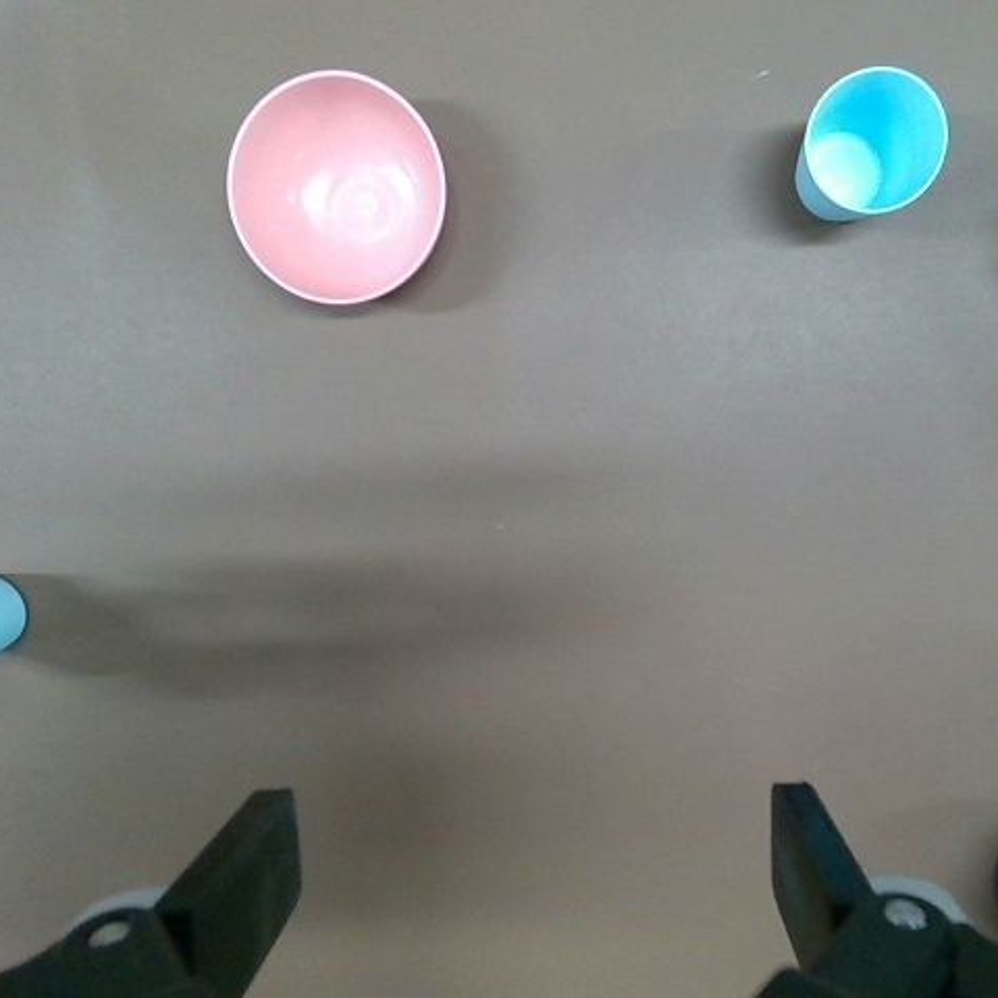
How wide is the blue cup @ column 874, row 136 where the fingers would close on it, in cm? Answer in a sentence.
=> Width-wise, the blue cup @ column 874, row 136 comes in at 8.6cm.
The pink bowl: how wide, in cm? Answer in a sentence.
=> Width-wise, the pink bowl comes in at 13.1cm.
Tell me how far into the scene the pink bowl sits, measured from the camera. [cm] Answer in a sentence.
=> Seen from the camera, the pink bowl lies at a depth of 51.5cm.
